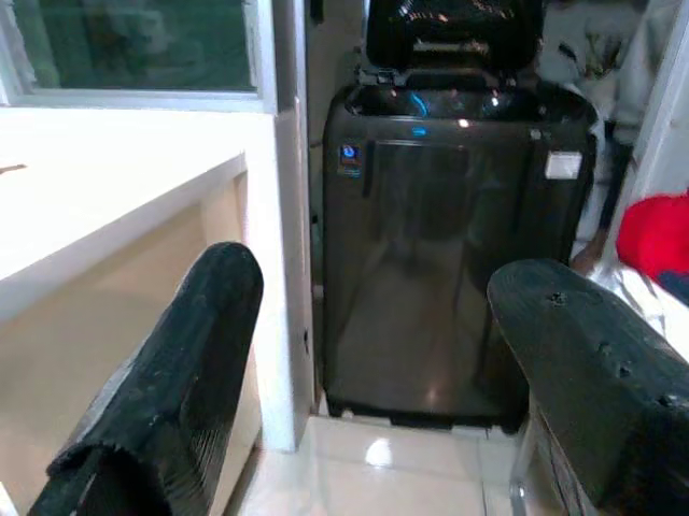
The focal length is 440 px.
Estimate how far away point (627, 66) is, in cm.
85.8
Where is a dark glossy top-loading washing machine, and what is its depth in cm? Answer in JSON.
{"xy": [441, 149], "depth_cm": 88.7}
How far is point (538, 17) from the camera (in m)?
0.881
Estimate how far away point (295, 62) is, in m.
0.831
